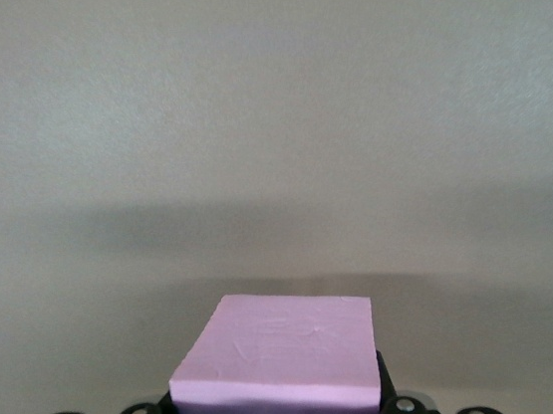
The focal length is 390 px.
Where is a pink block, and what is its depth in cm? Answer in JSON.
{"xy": [276, 384], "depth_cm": 10.8}
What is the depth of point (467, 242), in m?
0.223
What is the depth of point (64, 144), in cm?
23.5
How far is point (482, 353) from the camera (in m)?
0.235
